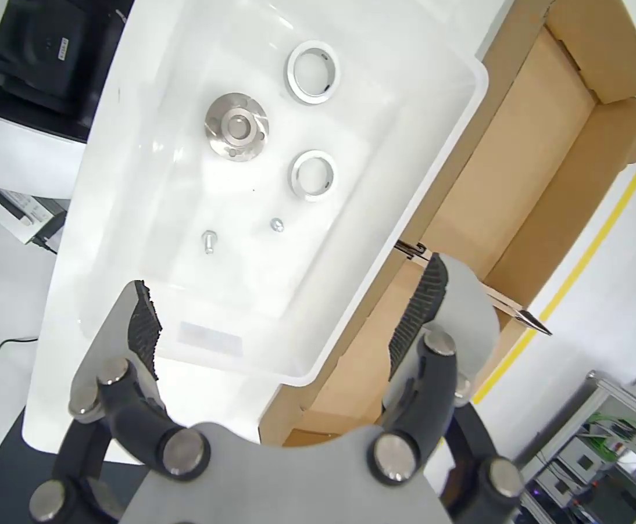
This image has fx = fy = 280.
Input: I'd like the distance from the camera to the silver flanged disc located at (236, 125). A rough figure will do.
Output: 9 inches from the camera.
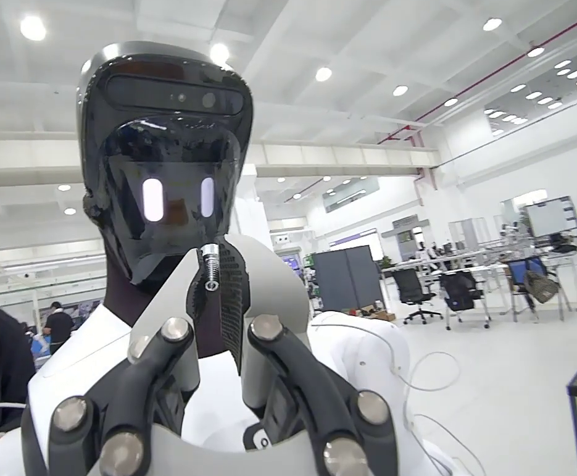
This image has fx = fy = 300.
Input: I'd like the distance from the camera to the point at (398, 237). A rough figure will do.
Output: 244 inches from the camera.
